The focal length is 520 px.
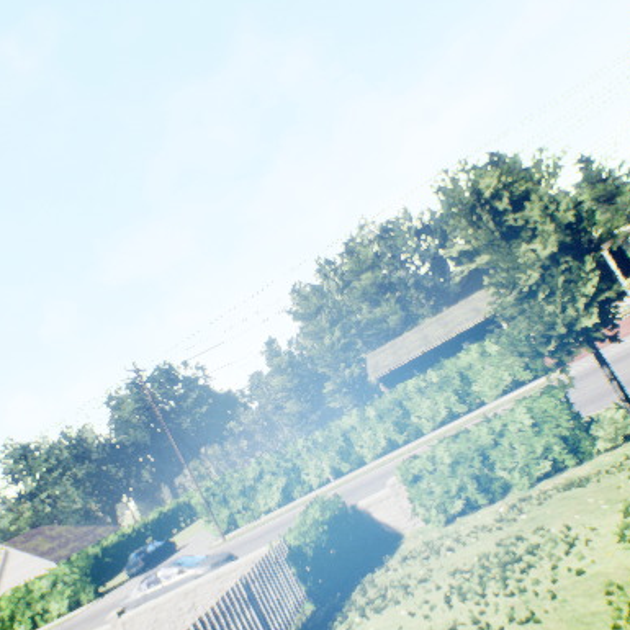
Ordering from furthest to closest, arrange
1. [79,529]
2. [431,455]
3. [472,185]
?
[79,529] > [431,455] > [472,185]

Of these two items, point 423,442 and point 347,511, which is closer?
point 347,511

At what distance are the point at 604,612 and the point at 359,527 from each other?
31.5 ft

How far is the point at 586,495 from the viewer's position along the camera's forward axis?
8.23 m

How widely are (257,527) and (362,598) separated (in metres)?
20.5

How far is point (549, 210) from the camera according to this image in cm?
1162

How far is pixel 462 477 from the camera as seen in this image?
1216cm

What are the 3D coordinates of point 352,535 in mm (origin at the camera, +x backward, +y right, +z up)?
(-12745, 938, -5687)

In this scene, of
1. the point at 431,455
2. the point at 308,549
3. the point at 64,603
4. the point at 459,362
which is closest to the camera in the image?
the point at 308,549

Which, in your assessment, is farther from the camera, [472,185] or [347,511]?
[347,511]

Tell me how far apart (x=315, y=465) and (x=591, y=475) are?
2162 centimetres

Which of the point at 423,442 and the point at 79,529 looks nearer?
the point at 423,442

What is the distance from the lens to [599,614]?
4.46 meters

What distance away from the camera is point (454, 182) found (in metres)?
12.3

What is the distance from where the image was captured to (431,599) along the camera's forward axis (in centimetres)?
670

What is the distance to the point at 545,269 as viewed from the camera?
37.7 feet

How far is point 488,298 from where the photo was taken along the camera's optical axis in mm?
44549

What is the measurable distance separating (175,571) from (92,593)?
20.7 meters

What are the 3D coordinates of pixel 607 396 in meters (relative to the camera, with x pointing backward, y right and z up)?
(-16.90, 9.21, -2.74)

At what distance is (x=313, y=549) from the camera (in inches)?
408

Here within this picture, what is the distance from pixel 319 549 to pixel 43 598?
34676mm

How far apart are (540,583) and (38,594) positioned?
1576 inches

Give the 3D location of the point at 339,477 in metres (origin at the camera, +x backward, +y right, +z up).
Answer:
(-31.17, 1.44, -10.13)
